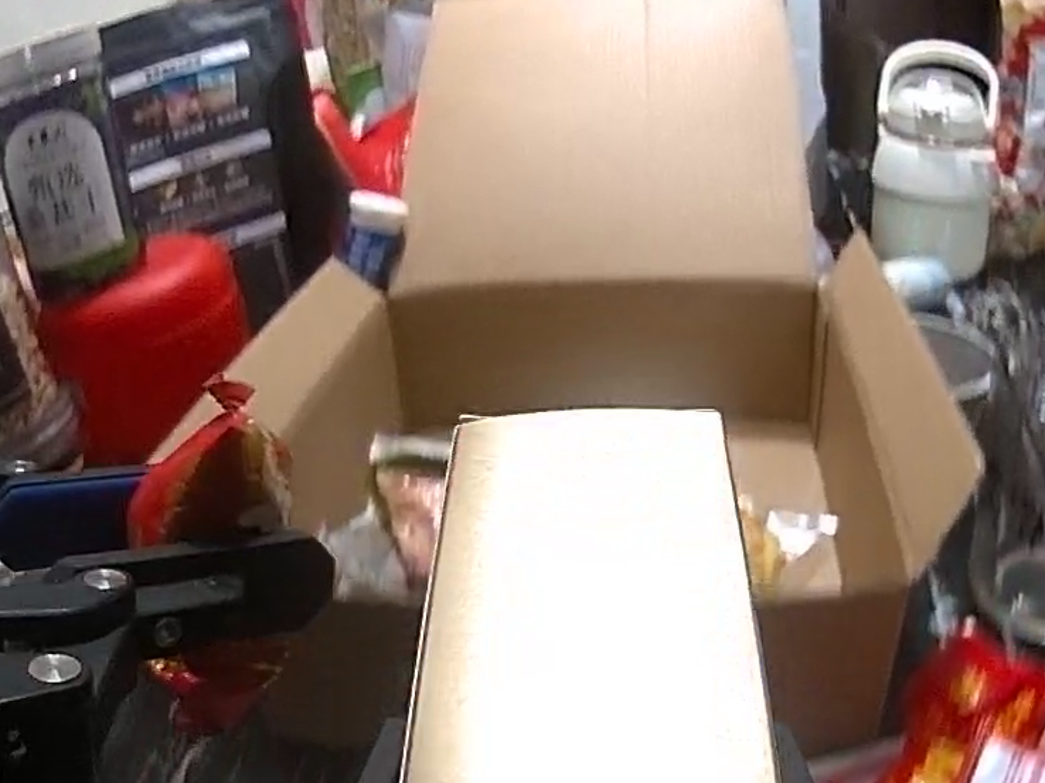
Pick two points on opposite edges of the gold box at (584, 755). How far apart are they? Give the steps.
True size ≈ 4.5 cm
Opposite edges: (405, 755), (773, 755)
Size in the image = 773 - 405 = 368 px
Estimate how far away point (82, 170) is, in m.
0.30
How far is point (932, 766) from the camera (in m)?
0.25
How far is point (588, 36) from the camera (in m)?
0.48
